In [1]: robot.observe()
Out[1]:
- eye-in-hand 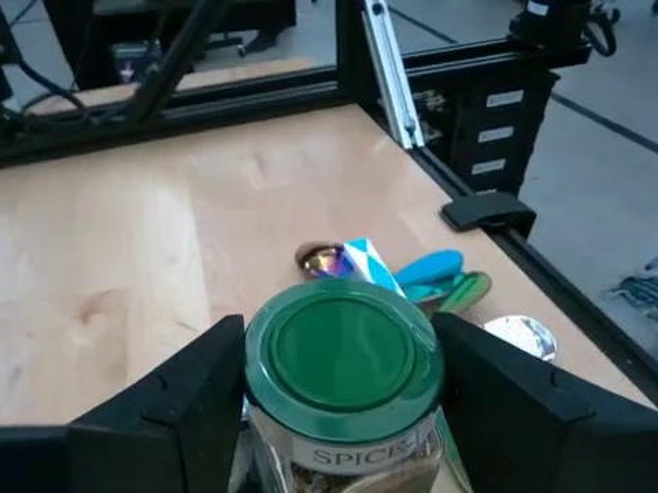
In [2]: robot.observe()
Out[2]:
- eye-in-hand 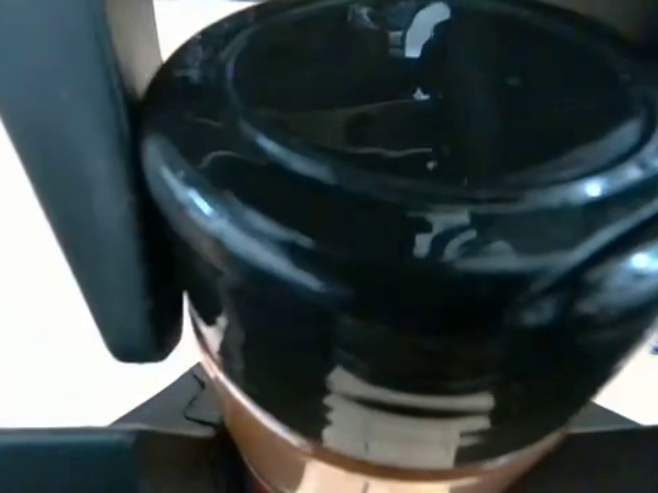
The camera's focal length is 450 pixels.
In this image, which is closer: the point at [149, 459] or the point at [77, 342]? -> the point at [149, 459]
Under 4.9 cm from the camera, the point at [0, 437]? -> yep
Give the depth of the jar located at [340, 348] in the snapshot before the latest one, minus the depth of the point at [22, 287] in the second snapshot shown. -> -14.1 cm
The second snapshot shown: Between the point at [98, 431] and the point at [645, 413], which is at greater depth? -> the point at [645, 413]
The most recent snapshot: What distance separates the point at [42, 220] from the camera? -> about 25.4 cm
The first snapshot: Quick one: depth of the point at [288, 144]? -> about 40.3 cm
